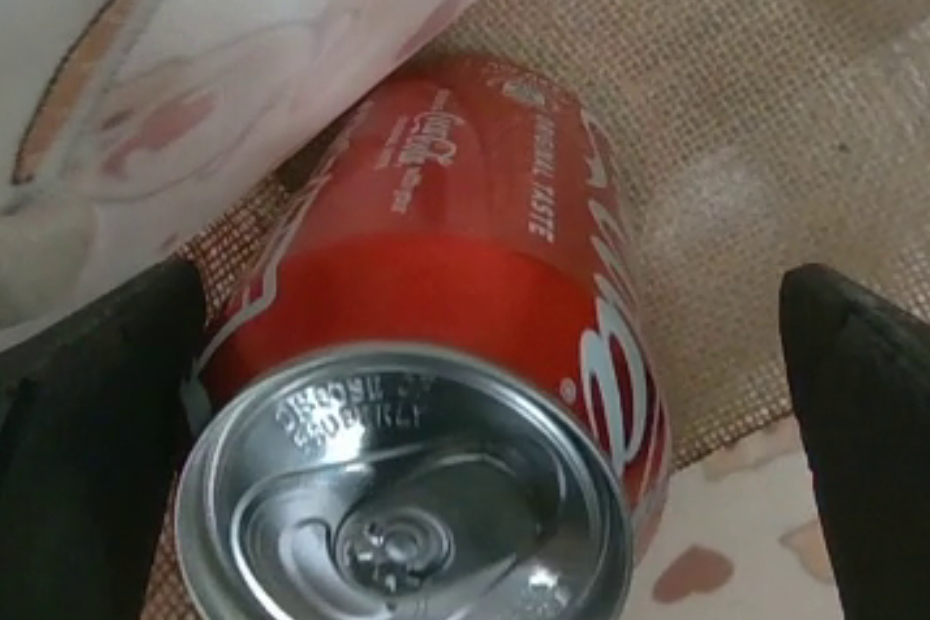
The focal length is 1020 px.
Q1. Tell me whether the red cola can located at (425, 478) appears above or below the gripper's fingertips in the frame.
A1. In the frame, the red cola can located at (425, 478) is below the gripper's fingertips.

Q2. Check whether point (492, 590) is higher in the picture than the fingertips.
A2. No.

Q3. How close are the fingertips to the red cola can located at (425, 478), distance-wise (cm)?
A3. I estimate 4.1 cm.

